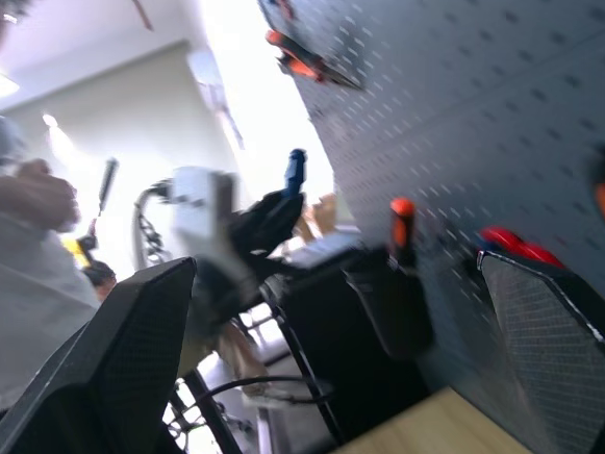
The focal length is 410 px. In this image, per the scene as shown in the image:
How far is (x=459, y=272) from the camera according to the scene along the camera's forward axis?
408 mm

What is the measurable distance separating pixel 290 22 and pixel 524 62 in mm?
403

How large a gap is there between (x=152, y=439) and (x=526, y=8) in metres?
0.251

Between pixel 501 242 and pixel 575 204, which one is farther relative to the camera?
pixel 501 242

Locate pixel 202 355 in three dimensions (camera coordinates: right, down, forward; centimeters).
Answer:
(-6.7, 8.7, 27.3)

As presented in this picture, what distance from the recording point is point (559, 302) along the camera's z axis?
0.073 m

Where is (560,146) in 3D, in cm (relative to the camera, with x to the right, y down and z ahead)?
(14.5, -4.5, 22.8)

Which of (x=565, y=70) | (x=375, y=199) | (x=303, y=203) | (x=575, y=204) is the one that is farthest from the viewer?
(x=375, y=199)

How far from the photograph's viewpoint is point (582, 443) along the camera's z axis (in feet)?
0.223

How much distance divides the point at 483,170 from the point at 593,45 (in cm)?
12.1

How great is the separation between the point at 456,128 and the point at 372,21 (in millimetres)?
131

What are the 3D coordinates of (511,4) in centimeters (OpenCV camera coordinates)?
(11.3, -12.0, 22.0)

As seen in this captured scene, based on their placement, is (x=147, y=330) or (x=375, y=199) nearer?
(x=147, y=330)

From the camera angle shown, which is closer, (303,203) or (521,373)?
(521,373)

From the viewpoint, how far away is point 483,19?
0.242 m

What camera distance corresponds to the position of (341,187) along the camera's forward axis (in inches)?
26.19

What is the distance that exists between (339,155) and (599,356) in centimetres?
56.1

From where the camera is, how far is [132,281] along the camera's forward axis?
81 millimetres

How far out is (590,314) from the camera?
0.225ft

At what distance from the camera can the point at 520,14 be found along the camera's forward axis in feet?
0.713

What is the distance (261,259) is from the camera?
32.3cm

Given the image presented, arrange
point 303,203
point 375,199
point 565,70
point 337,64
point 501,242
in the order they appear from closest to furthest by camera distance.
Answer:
point 565,70 < point 501,242 < point 303,203 < point 337,64 < point 375,199

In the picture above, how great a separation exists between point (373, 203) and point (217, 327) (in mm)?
335
